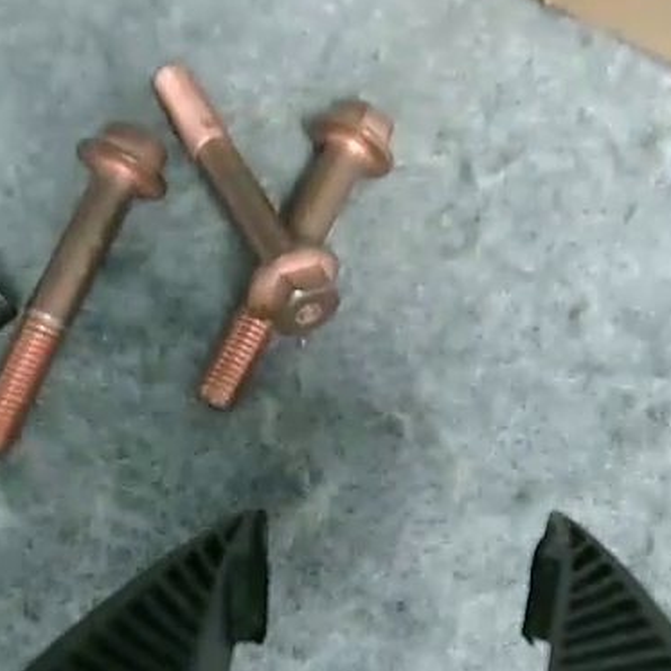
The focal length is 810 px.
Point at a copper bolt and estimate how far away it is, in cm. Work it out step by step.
Location: (123, 159)
Edge pixels: (16, 439), (137, 127)
Span in pixels = sqrt((137 - 16)^2 + (439 - 127)^2) = 335 px
True span: about 7.1 cm
Depth = focal length * true span / span in pixels = 810 * 7.1 / 335 = 17.2 cm
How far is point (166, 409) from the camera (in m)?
0.170
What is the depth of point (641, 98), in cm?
20.2
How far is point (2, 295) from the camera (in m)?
0.163
